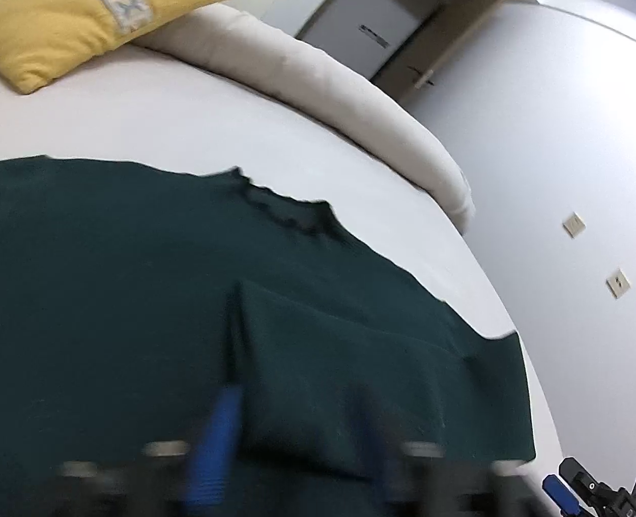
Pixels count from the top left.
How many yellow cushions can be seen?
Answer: One
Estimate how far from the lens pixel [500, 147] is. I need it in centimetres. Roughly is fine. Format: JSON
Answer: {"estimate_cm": 135}
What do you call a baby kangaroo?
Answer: A joey
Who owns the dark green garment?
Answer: The photo can't show who owns it, so I can't tell.
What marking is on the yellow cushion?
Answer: It has a pale patch with a greyish pattern on it.
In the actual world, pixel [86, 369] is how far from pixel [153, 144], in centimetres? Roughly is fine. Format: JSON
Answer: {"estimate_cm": 22}
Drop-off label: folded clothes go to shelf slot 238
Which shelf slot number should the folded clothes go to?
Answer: The folded clothes should go to shelf slot 238.
